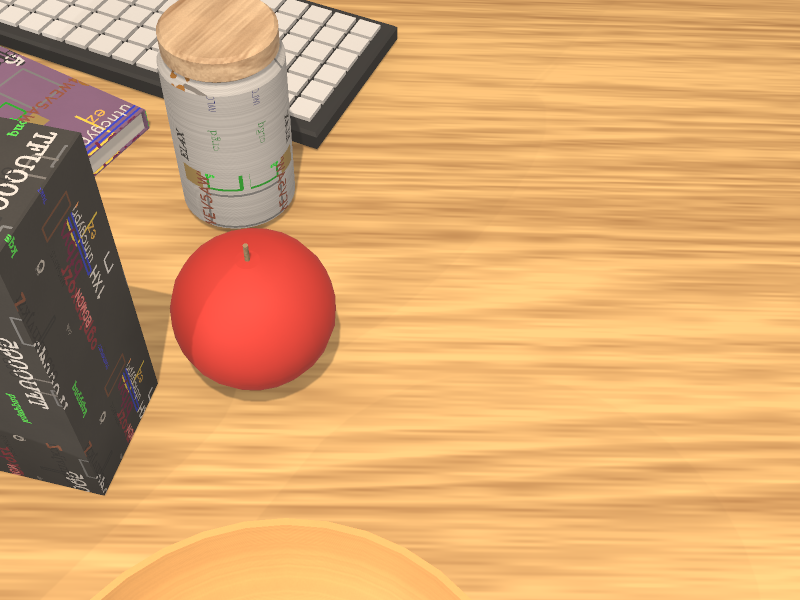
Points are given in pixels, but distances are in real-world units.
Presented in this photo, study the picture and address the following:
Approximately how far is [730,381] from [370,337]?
19.6 centimetres

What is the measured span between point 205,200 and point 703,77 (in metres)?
0.367

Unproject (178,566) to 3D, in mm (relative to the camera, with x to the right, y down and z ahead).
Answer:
(-91, 110, 379)

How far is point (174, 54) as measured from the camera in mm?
455

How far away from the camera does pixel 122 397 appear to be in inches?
17.16

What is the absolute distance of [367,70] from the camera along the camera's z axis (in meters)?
0.631

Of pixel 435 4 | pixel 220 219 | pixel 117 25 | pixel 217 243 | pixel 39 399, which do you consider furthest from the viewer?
pixel 435 4

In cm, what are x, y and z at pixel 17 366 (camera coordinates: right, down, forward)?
(-14.9, 2.6, 35.8)

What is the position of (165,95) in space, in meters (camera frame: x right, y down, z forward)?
(-0.124, -0.108, 0.484)

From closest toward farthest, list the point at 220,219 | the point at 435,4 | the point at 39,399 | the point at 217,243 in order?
1. the point at 39,399
2. the point at 217,243
3. the point at 220,219
4. the point at 435,4

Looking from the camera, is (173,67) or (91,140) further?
(91,140)

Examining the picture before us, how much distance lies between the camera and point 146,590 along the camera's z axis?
374mm

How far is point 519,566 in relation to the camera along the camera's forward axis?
1.397 feet

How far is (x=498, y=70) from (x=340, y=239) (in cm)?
19.6

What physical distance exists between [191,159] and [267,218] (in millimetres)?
60

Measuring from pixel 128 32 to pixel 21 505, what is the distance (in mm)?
347

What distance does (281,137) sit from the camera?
0.510m

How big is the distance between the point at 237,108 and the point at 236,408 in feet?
0.506

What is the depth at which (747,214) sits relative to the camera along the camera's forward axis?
573mm

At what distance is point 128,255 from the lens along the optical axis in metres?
0.533

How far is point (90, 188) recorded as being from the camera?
0.361 m

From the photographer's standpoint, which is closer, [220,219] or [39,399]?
[39,399]
